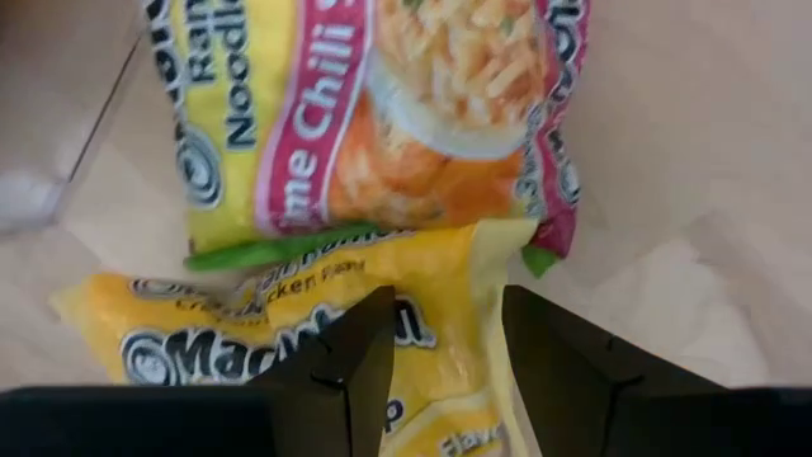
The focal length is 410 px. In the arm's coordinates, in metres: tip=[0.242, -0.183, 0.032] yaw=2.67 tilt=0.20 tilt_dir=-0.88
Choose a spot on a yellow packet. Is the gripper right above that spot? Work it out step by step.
Yellow packet: pixel (170, 335)
Going straight down, the gripper lands at: (447, 300)
Gap right in the picture ≈ -0.076 m
Gap up in the picture ≈ -0.013 m
Picture right, in the arm's axes = (cos(yaw), sin(yaw)) = (cos(2.67), sin(2.67)) = (-0.891, 0.454)
Picture up, in the arm's axes = (-sin(yaw), cos(yaw)) = (-0.454, -0.891)
Move = gap right × picture right + gap up × picture up = -0.076 × (-0.891, 0.454) + (-0.013) × (-0.454, -0.891) = (0.074, -0.023) m
Target = tip + move = (0.242, -0.183) + (0.074, -0.023) = (0.316, -0.206) m
Distance to move = √(0.074² + (-0.023)²) = 0.077 m
Lined up (within 0.02 m)? 0.077 ≥ 0.02, so no
